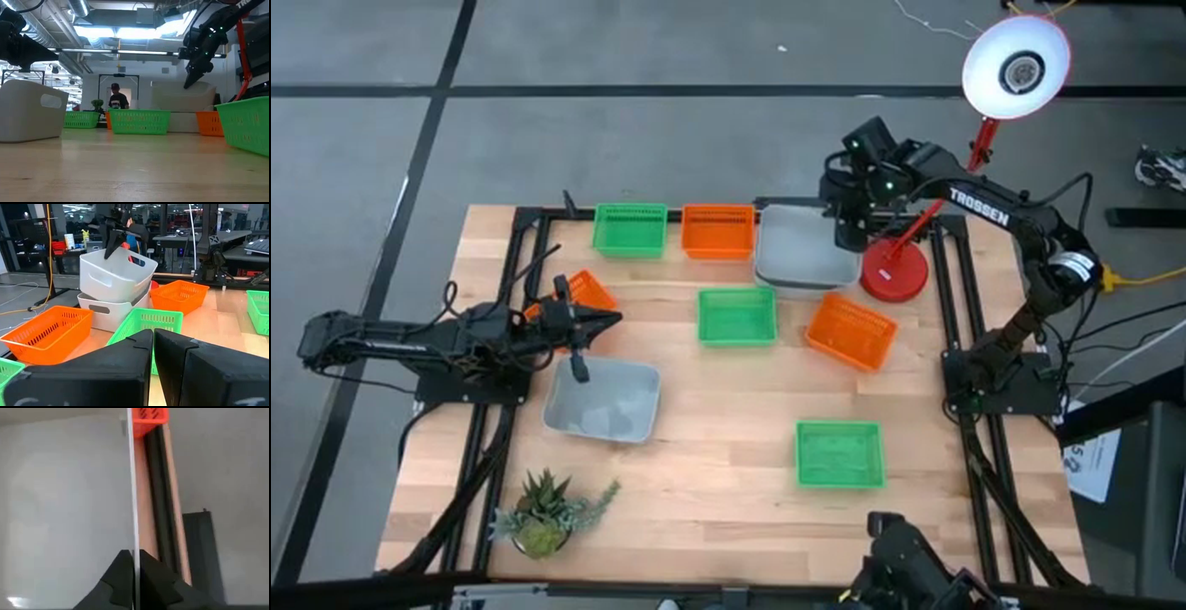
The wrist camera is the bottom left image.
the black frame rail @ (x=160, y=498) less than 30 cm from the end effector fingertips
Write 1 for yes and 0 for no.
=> 1
